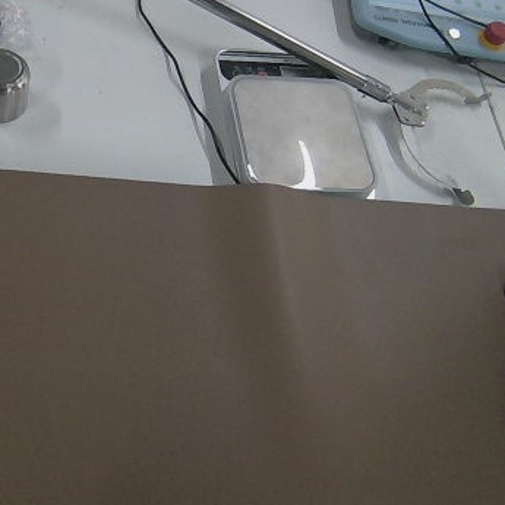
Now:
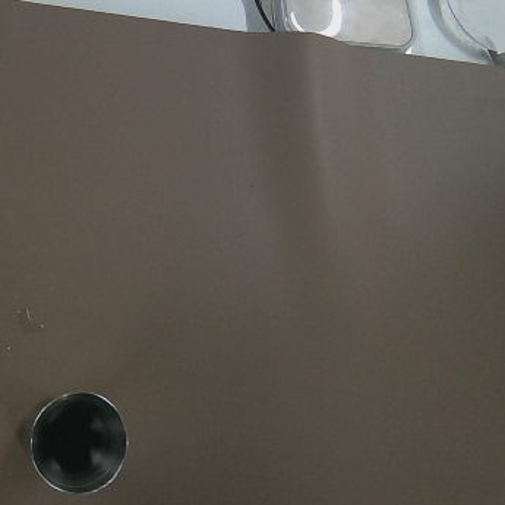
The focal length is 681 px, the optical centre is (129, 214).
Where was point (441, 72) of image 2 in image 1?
[402, 215]
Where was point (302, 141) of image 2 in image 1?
[267, 290]
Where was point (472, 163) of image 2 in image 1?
[443, 304]
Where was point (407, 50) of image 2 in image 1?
[370, 194]
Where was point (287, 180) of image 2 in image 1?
[255, 332]
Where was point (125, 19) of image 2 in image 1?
[85, 180]
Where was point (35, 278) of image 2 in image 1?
out of view
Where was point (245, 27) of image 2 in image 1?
[209, 178]
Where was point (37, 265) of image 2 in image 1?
out of view
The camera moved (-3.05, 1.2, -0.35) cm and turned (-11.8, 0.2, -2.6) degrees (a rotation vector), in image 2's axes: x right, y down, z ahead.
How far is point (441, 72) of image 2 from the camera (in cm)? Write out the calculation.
Same point in image 1: (402, 215)
Lens distortion: small
Without the rotation = (402, 215) rotated by (11.8, -0.2, 2.6) degrees = (407, 86)
Parallax in x = 407 - 441 = -34 px
Pixels from centre = 407 - 129 = 278 px
Depth = (focal length * move right - pixels from centre * move ahead) / parallax = (681 * (-3.05) - 278 * (-0.35)) / (-34) = (-2077.05 - (-97.3)) / (-34) = -1979.75 / (-34) = 58.2 cm
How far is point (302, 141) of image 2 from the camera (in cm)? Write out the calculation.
Same point in image 1: (267, 290)
Lens distortion: small
Without the rotation = (267, 290) rotated by (11.8, -0.2, 2.6) degrees = (264, 155)
Parallax in x = 264 - 302 = -38 px
Pixels from centre = 264 - 129 = 135 px
Depth = (focal length * move right - pixels from centre * move ahead) / parallax = (681 * (-3.05) - 135 * (-0.35)) / (-38) = (-2077.05 - (-47.25)) / (-38) = -2029.8 / (-38) = 53.4 cm
